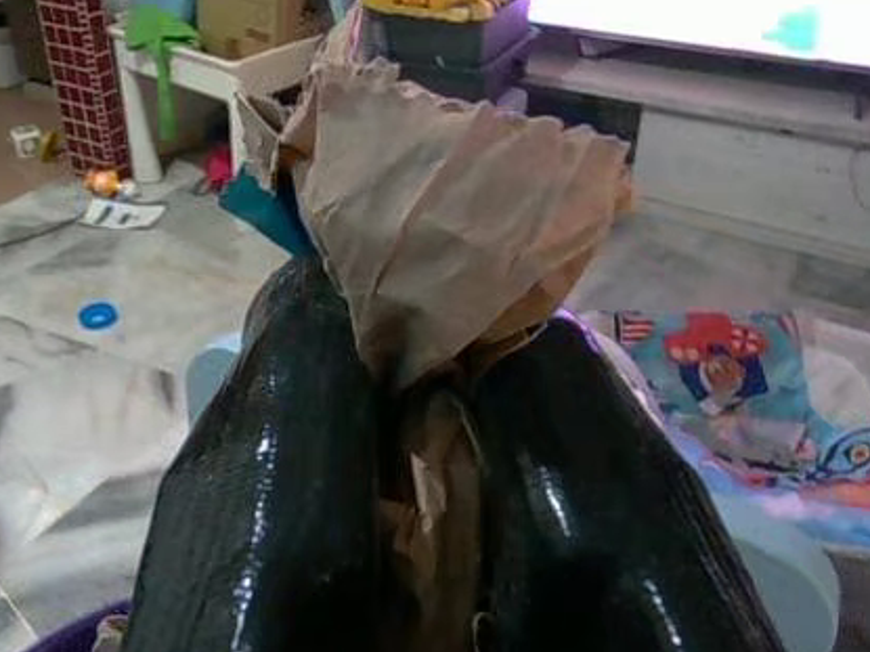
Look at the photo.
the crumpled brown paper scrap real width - 0.025 metres.
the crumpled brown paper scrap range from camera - 0.068 metres.
